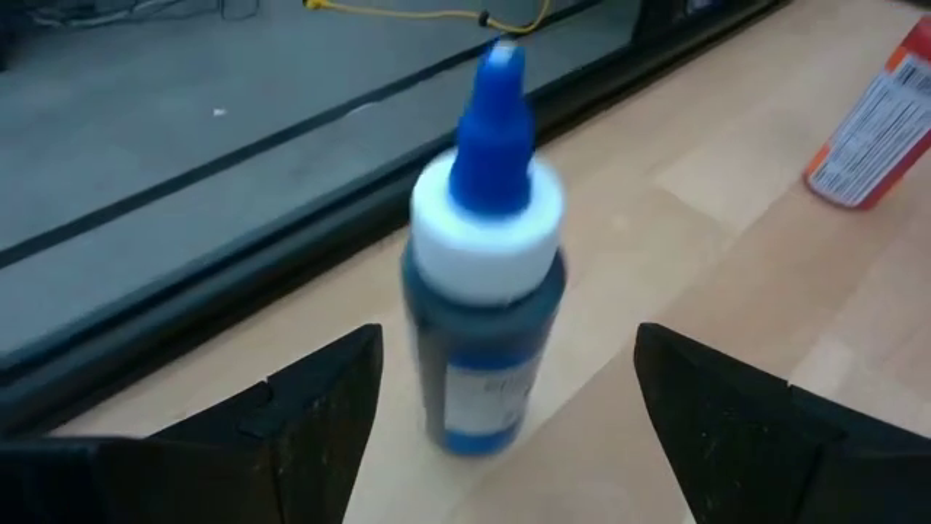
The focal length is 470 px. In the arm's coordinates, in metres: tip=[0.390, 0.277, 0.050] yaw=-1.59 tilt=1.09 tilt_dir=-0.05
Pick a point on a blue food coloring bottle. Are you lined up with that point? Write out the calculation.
Blue food coloring bottle: at (488, 291)
Spot straight below the gripper: (513, 348)
Gap right in the picture ≈ -0.008 m
Gap up in the picture ≈ -0.006 m, ignoring height (the point only appears above the landing spot because of the viewpoint)
Picture right, in the arm's axes = (cos(yaw), sin(yaw)) = (cos(-1.59), sin(-1.59)) = (-0.019, -1.000)
Picture up, in the arm's axes = (-sin(yaw), cos(yaw)) = (1.000, -0.019)
Move = gap right * picture right + gap up * picture up = -0.008 * (-0.019, -1.000) + (-0.006) * (1.000, -0.019) = (-0.006, 0.008) m
New position = tip + move = (0.390, 0.277) + (-0.006, 0.008) = (0.384, 0.285) m
Length of the move = sqrt((-0.006)^2 + 0.008^2) = 0.010 m
Lined up (within 0.02 m)? 0.010 < 0.02, so yes
